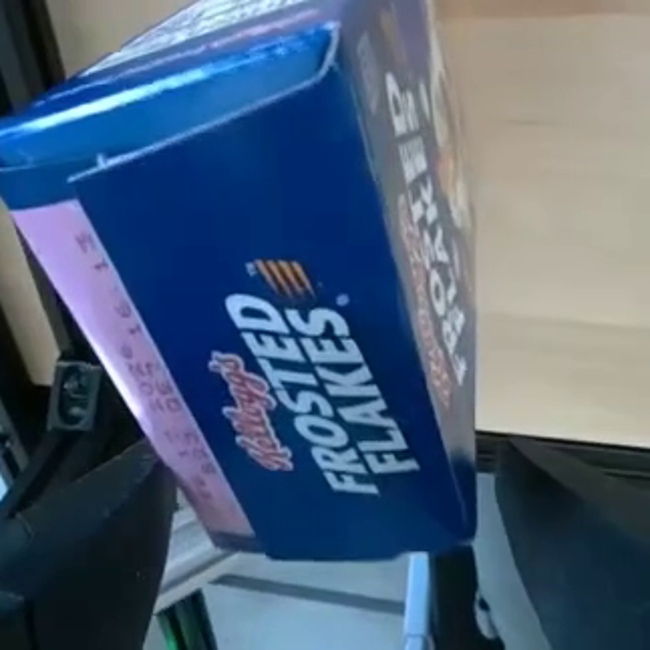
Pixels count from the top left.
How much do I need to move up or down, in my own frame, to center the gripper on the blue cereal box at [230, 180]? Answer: Go 4.9 cm up.
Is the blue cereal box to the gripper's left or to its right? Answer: My answer: left.
